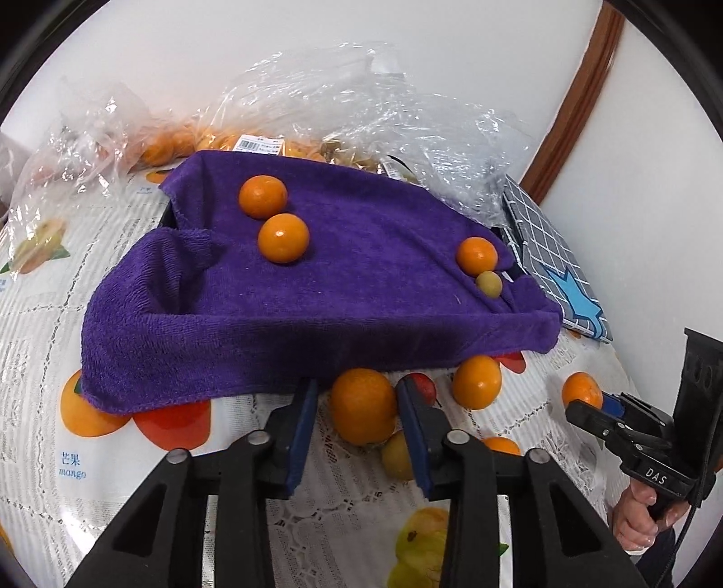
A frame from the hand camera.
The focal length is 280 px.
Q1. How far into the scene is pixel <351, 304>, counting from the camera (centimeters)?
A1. 18.0cm.

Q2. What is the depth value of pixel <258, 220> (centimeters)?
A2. 20.6cm.

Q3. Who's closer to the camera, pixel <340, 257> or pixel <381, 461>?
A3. Pixel <381, 461>.

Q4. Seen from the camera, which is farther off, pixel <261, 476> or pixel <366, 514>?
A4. Pixel <366, 514>.

